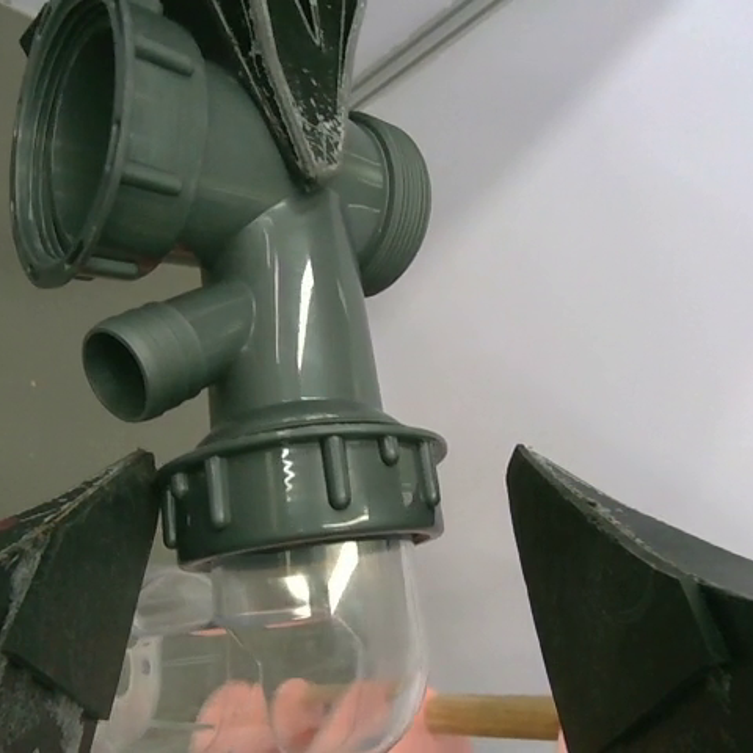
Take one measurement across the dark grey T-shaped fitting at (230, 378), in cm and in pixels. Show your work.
Physical span: about 10.7 cm
Edges: (213, 65), (240, 551)
Span in pixels = sqrt((240 - 213)^2 + (551 - 65)^2) = 487 px
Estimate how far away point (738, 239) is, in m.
0.60
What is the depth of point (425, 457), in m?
0.14
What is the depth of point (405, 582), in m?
0.14
